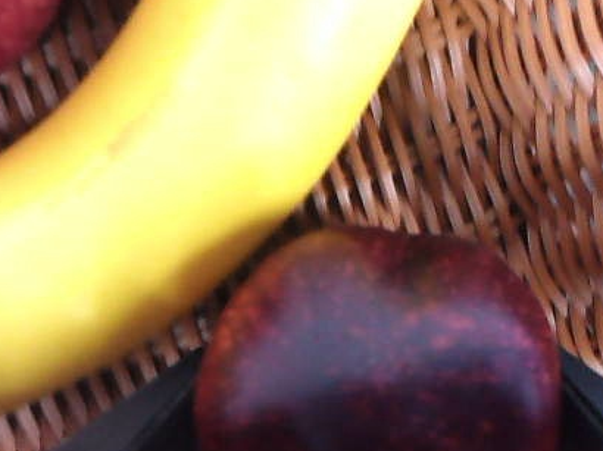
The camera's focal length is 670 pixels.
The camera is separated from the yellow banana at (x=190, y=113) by 11 centimeters.
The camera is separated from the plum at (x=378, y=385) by 9 centimeters.
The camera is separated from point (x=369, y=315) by 9 centimeters.
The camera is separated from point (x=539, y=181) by 14 centimeters.
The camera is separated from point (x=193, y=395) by 11 centimeters.
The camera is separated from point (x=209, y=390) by 10 centimeters.
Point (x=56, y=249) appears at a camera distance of 11 centimeters.
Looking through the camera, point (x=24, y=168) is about 11 centimeters away.
